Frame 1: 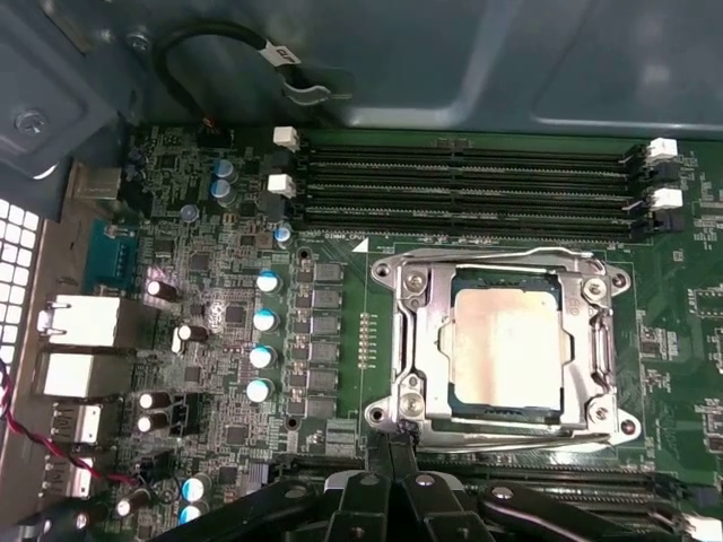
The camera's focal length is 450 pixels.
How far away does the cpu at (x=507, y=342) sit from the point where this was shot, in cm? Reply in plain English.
The cpu at (x=507, y=342) sits about 16.8 cm away.

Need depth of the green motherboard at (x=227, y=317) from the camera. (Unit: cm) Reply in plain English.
It's roughly 18.0 cm from the lens.

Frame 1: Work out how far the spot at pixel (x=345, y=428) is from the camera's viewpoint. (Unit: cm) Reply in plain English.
About 17.1 cm from the camera.

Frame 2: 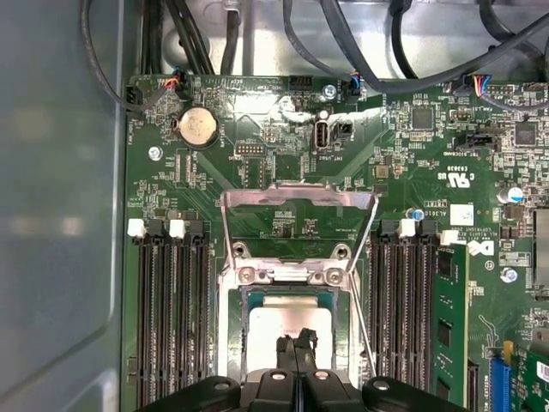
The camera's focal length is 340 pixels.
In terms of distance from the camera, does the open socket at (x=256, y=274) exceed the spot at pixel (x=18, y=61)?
Yep.

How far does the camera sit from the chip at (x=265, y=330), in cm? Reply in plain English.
Around 17.6 cm.

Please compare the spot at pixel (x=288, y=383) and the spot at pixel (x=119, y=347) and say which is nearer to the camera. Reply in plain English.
The spot at pixel (x=288, y=383), by the look of it.

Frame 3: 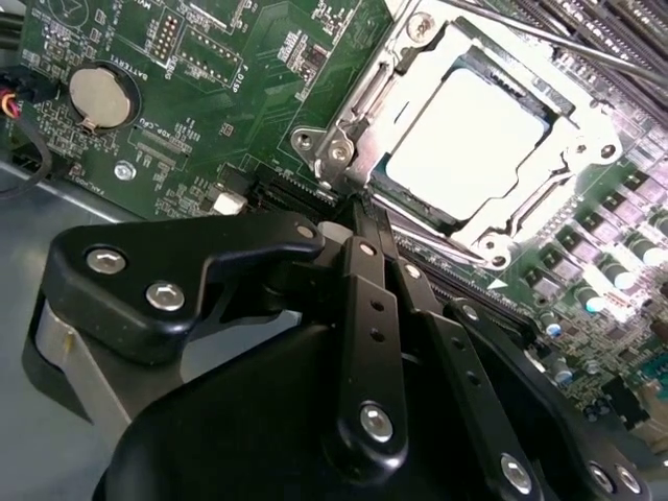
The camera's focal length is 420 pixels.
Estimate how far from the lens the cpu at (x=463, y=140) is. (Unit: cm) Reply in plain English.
Its depth is about 14.0 cm.

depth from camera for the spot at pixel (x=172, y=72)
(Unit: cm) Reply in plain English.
The depth is 14.0 cm.

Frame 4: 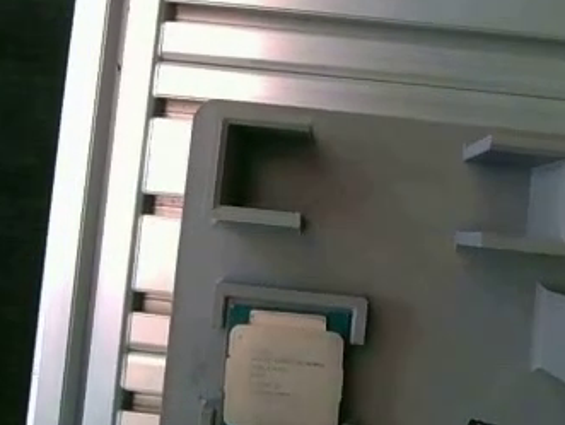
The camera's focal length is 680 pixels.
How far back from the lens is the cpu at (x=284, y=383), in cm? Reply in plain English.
I'd estimate 25.2 cm.

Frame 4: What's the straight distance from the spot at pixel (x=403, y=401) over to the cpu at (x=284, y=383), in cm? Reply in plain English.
Straight line: 5.0 cm.

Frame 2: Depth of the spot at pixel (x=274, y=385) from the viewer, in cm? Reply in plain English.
I'd estimate 10.1 cm.

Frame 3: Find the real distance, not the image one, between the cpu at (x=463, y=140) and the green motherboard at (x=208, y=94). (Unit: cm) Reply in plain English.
About 9.0 cm apart.

